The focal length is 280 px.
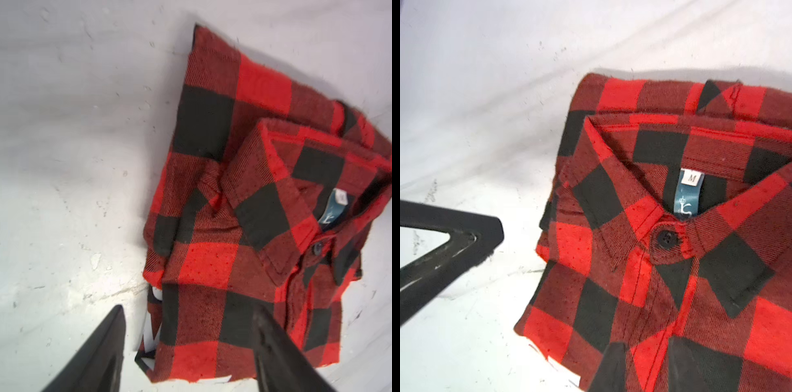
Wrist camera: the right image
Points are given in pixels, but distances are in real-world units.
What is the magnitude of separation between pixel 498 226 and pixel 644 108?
0.419 feet

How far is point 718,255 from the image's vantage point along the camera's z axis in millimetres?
157

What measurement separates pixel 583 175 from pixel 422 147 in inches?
11.39

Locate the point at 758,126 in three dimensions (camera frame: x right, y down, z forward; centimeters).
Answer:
(9.9, -4.0, 15.3)

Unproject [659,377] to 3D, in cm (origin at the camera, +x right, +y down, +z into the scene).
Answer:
(4.0, 10.5, 16.6)

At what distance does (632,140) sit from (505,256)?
7.36 inches

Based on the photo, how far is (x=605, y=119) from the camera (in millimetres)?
214

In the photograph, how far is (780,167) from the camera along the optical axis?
0.147 meters

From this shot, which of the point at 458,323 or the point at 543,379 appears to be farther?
the point at 458,323

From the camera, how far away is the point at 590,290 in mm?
211

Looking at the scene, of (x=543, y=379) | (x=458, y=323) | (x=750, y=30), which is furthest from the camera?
(x=458, y=323)

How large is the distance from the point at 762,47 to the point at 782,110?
7.9cm

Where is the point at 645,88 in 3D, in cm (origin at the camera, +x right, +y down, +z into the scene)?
(4.0, -7.8, 21.1)

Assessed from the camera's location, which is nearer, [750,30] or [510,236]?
[750,30]

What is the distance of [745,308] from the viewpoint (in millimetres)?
151

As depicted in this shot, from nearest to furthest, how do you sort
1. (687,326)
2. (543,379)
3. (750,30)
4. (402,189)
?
(687,326)
(750,30)
(543,379)
(402,189)

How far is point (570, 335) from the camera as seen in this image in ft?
0.707

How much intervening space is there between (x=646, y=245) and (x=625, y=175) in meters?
0.048

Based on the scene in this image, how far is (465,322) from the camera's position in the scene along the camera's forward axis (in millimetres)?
324

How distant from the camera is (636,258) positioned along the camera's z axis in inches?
7.45

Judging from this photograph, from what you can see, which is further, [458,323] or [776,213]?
[458,323]

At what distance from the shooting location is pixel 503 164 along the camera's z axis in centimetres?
32.7

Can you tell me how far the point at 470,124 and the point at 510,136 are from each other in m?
0.068
